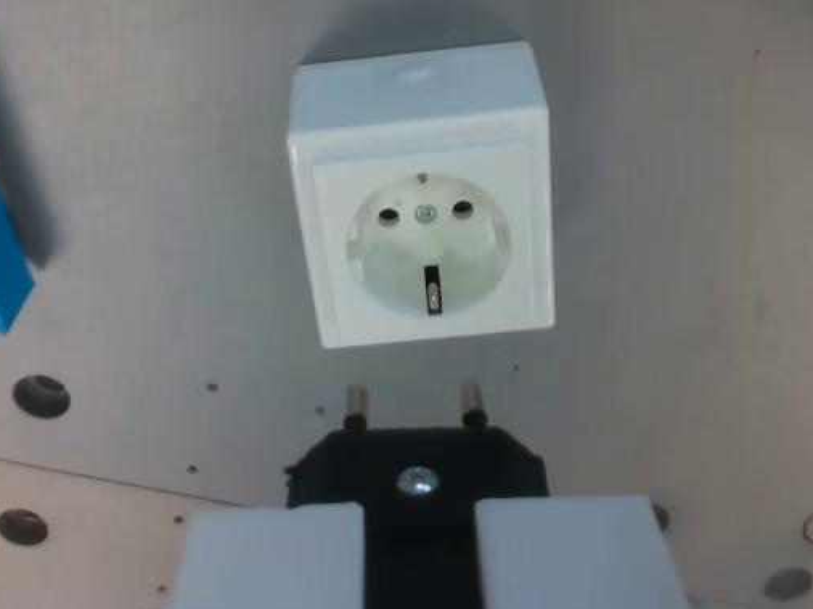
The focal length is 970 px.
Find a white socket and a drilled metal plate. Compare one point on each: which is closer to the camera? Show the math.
White socket: at (418, 151), depth ~ 22.1 cm
Drilled metal plate: at (137, 13), depth ~ 25.4 cm
Comparison: 22.1 < 25.4
Closer to the camera: white socket
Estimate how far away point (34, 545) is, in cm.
35.0
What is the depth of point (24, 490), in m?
0.34
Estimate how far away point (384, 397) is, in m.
0.32
